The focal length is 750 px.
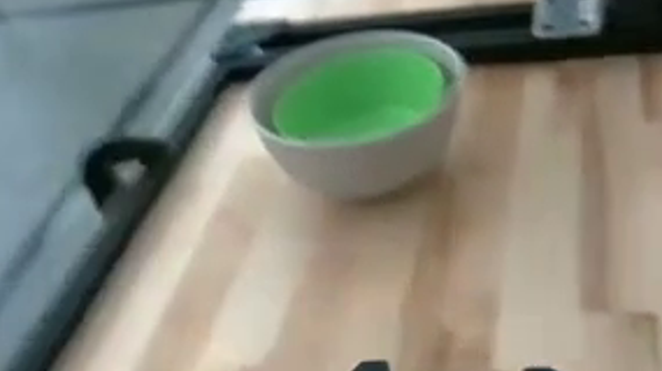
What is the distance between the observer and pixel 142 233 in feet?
1.883

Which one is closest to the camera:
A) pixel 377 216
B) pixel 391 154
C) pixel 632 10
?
pixel 391 154

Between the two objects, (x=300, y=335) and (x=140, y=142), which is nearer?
(x=300, y=335)

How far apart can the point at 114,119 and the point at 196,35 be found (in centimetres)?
57.5

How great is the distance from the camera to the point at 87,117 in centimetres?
280.6

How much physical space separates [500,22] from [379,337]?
14.25 inches

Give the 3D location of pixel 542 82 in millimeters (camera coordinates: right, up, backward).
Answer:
(170, 82, -603)

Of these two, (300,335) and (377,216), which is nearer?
(300,335)

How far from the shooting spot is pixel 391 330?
17.20 inches

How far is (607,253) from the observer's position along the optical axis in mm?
442

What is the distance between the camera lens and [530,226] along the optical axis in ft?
1.564

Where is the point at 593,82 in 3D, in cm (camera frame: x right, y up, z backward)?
(20.7, 8.1, -58.9)

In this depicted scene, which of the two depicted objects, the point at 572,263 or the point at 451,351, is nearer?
the point at 451,351

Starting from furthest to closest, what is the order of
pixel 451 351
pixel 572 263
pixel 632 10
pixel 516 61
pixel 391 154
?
pixel 516 61 > pixel 632 10 > pixel 391 154 > pixel 572 263 > pixel 451 351

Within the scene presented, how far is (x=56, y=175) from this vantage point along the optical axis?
252.9 centimetres

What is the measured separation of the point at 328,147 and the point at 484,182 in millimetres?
121

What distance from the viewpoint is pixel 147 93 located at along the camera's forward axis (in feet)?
9.280

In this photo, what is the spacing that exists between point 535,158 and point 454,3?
10.48 inches

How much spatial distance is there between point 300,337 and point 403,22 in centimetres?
37.2

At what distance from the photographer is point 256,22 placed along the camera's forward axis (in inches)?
30.85

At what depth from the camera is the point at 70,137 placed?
106.65 inches

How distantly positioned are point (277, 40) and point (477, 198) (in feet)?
1.032

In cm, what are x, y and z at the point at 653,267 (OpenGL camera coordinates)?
(18.9, -4.8, -42.5)
